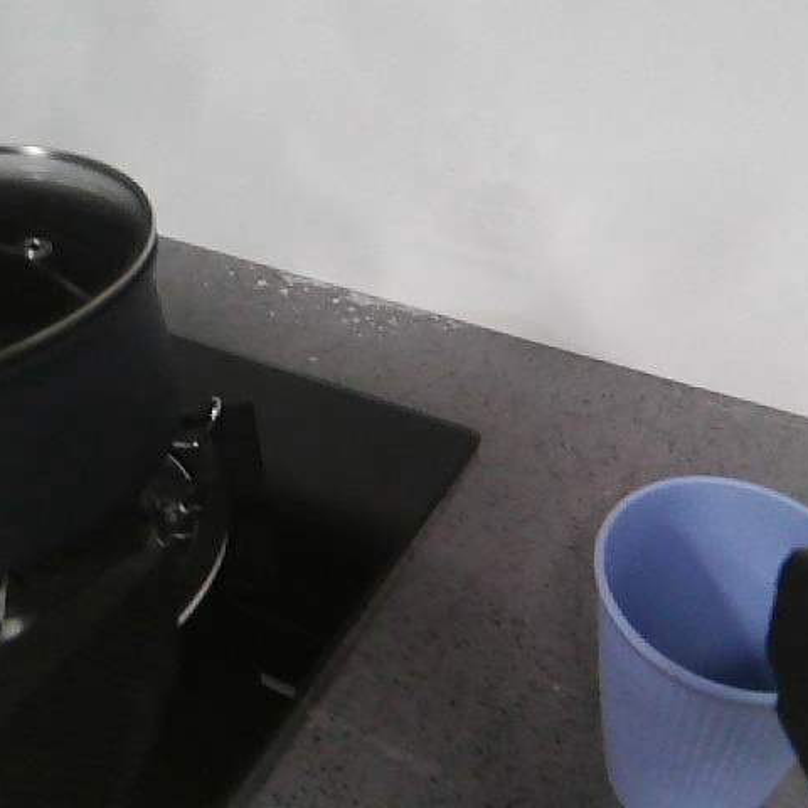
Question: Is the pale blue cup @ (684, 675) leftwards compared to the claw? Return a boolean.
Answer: False

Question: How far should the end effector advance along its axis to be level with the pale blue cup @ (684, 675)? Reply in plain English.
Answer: To be level with the pale blue cup @ (684, 675), the gripper must still advance 3.2 in.

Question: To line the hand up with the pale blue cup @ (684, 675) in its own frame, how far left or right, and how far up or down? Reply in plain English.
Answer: Aligning the claw with the pale blue cup @ (684, 675) in the gripper's own frame takes 2.0 in right and 3.1 in down.

